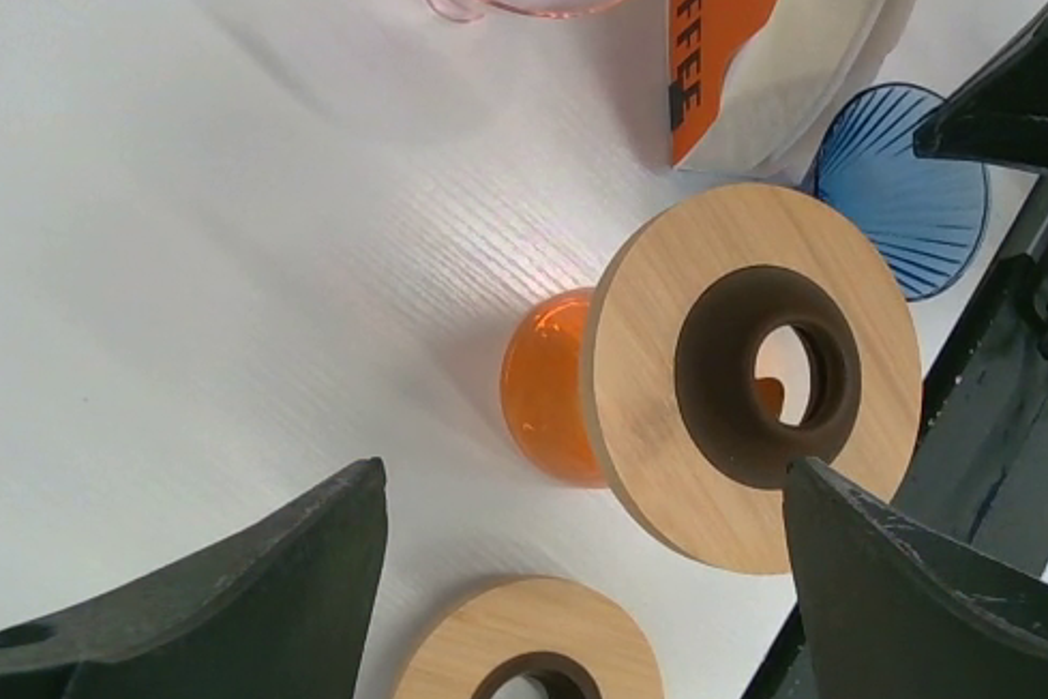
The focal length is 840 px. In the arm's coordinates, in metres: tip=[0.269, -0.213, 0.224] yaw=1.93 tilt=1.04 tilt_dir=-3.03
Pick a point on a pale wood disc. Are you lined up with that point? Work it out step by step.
Pale wood disc: at (753, 406)
Spot straight below the gripper: (391, 473)
Offset right in the image: about 0.081 m
Offset up in the image: about 0.020 m
Image right, in the arm's axes = (cos(yaw), sin(yaw)) = (cos(1.93), sin(1.93)) = (-0.352, 0.936)
Image up, in the arm's axes = (-sin(yaw), cos(yaw)) = (-0.936, -0.352)
Move = offset right * image right + offset up * image up = 0.081 * (-0.352, 0.936) + 0.020 * (-0.936, -0.352) = (-0.047, 0.069) m
New position = tip + move = (0.269, -0.213) + (-0.047, 0.069) = (0.222, -0.144) m
Distance to move = sqrt((-0.047)^2 + 0.069^2) = 0.083 m
Lined up (within 0.02 m)? 0.083 >= 0.02, so no
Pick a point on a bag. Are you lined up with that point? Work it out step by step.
Bag: at (783, 7)
Spot straight below the gripper: (391, 473)
Offset right in the image: about 0.135 m
Offset up in the image: about 0.183 m
Image right, in the arm's axes = (cos(yaw), sin(yaw)) = (cos(1.93), sin(1.93)) = (-0.352, 0.936)
Image up, in the arm's axes = (-sin(yaw), cos(yaw)) = (-0.936, -0.352)
Move = offset right * image right + offset up * image up = 0.135 * (-0.352, 0.936) + 0.183 * (-0.936, -0.352) = (-0.219, 0.062) m
New position = tip + move = (0.269, -0.213) + (-0.219, 0.062) = (0.050, -0.151) m
Distance to move = sqrt((-0.219)^2 + 0.062^2) = 0.228 m
Lined up (within 0.02 m)? 0.228 >= 0.02, so no
